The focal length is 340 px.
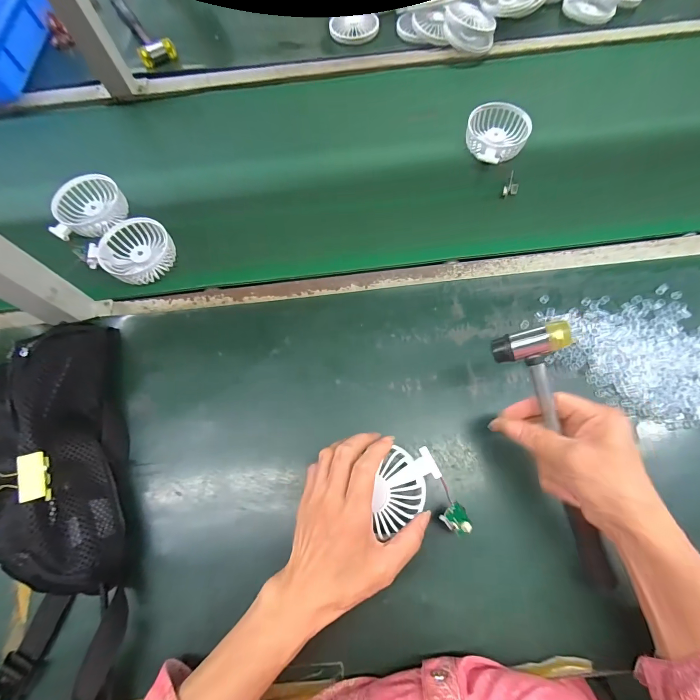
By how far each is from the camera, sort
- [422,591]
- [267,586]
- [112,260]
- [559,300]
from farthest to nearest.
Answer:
[112,260], [559,300], [422,591], [267,586]

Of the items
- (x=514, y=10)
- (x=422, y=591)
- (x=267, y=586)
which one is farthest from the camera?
(x=514, y=10)

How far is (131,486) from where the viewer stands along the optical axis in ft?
1.16

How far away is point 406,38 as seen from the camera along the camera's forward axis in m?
0.62

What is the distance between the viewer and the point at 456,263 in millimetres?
448

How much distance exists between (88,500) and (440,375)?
1.233 ft

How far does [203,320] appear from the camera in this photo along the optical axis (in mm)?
433

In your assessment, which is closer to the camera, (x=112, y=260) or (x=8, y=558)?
(x=8, y=558)

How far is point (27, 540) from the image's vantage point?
0.957 feet

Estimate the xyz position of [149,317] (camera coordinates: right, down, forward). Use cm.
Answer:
(-24.9, -3.8, 43.6)

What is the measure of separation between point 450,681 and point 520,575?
0.12m

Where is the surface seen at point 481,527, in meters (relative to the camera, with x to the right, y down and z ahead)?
(0.134, 0.182, 0.327)

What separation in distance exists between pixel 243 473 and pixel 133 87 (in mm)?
667

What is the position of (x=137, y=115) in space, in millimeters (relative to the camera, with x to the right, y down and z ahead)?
(-392, -431, 671)

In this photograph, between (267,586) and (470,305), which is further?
(470,305)

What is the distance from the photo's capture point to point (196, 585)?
12.87 inches

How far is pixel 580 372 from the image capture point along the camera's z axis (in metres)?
0.37

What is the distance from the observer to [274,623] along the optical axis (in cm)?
25.3

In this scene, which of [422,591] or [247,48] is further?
[247,48]

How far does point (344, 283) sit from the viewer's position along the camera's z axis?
44.1cm

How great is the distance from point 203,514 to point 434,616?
24.8 centimetres

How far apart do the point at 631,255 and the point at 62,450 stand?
2.238ft

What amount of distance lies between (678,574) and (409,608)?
0.689ft
